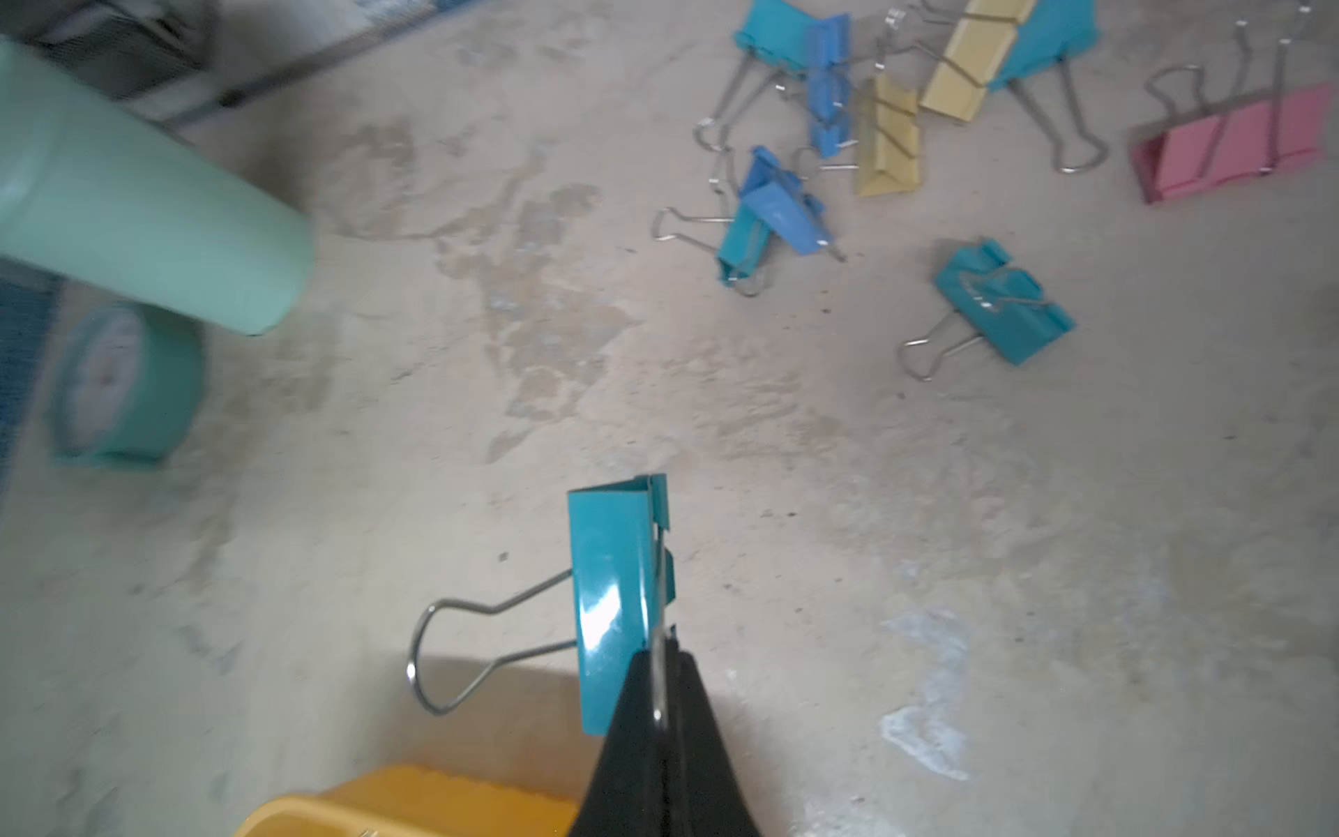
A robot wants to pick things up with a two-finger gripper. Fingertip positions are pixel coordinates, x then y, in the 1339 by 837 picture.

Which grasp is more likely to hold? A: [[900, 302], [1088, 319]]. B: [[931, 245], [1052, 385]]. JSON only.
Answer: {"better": "B", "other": "slips"}

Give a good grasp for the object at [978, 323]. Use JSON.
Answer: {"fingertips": [[941, 254], [1062, 360]]}

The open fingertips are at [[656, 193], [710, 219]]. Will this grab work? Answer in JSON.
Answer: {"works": false, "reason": "misses"}

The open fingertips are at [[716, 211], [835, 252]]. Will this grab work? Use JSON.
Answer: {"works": true}

